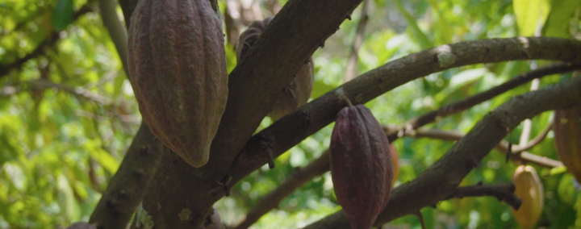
**The small twig near (499, 146) — how long is it (feet)?**
approximately 1.3 feet

**Which of the cacao pod near (294, 87) and the small twig near (499, 146) is the camera farther from?**
the small twig

